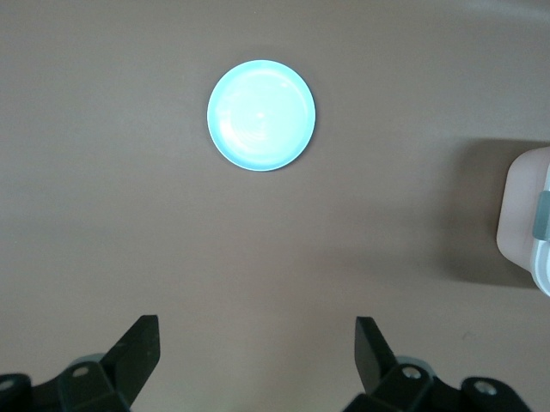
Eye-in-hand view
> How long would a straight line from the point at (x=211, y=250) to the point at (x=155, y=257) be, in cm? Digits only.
11.2
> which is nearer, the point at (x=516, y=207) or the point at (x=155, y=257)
point at (x=516, y=207)
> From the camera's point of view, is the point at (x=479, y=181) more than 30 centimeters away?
yes
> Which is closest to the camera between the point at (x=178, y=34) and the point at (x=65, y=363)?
point at (x=178, y=34)
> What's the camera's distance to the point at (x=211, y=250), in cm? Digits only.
62.3
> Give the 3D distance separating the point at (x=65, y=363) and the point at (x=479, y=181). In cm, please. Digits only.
87.2
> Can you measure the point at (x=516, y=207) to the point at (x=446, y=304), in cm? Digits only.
21.0
